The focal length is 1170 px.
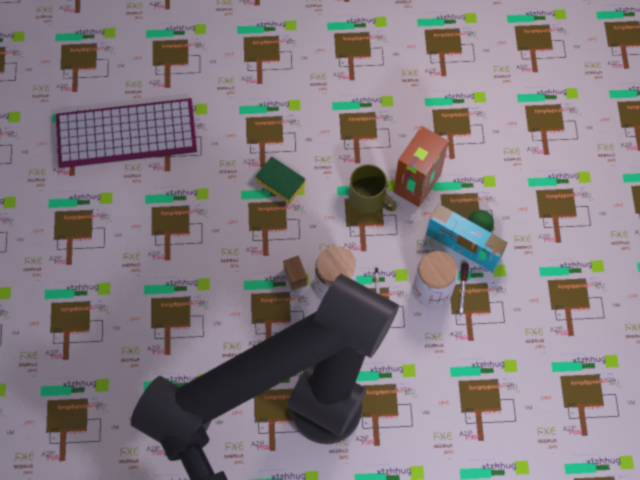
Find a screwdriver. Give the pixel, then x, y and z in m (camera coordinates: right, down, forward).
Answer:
[463,279], at (0.298, 0.082, 2.427)

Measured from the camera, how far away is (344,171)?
2.536m

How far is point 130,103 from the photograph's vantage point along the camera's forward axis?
2.597m

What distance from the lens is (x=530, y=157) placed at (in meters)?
2.550

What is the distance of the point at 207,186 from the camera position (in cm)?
252.2

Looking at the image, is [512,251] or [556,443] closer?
[556,443]

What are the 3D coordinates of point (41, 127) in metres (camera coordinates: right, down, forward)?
(-0.614, -0.248, 2.574)

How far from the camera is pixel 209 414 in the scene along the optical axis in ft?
6.883

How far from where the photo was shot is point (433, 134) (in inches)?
94.04

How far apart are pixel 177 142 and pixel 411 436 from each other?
2.656ft

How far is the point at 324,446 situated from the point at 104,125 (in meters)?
0.854

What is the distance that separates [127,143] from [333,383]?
0.762 meters

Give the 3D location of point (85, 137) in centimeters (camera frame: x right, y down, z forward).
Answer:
(-51.1, -22.4, 254.6)

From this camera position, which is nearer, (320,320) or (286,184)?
(320,320)

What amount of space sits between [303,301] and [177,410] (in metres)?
0.433

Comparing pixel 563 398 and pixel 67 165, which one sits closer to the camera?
pixel 563 398

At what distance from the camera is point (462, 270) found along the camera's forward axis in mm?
2435

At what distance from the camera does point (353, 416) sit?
228.0 cm
